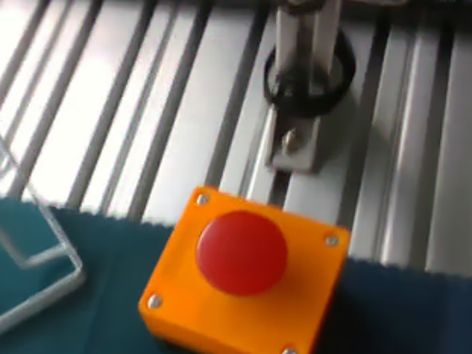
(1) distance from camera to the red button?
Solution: 294 mm.
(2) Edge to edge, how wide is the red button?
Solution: 38 mm.
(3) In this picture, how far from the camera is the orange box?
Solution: 299 mm.
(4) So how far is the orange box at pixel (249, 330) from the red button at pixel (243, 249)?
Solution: 36 mm.
